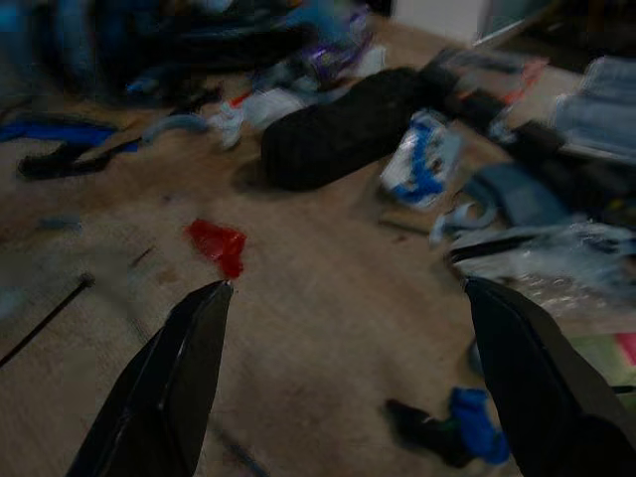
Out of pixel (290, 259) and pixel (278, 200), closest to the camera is pixel (290, 259).
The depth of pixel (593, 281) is 23.3 cm.
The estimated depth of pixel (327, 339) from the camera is 23.6 cm.
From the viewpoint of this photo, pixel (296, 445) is 19.5 cm away.
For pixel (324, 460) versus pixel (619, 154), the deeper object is pixel (619, 154).
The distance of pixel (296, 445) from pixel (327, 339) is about 6.0 cm.
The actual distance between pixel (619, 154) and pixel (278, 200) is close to 25.1 cm.
